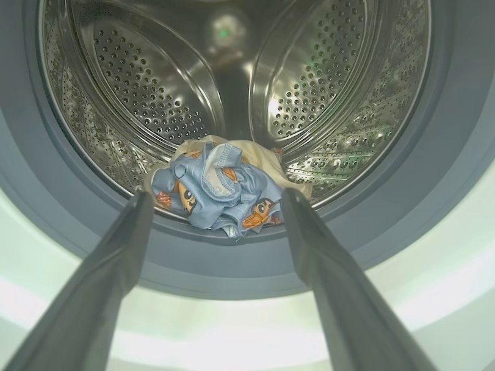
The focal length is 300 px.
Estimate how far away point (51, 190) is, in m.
0.21
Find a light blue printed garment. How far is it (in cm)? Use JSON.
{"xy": [210, 187], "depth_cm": 28.9}
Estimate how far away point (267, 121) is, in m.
0.56
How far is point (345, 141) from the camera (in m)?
0.50
